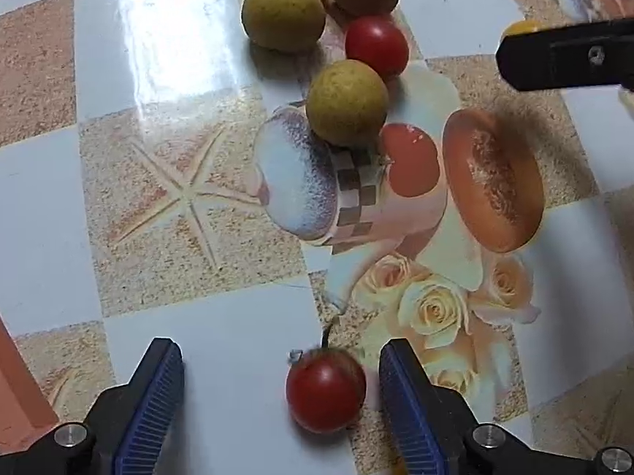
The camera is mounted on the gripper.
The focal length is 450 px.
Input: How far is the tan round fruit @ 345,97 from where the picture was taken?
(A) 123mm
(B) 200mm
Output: (A)
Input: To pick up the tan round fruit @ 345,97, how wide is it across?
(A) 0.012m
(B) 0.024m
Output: (B)
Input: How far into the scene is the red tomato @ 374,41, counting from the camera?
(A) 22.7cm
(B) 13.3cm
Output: (B)
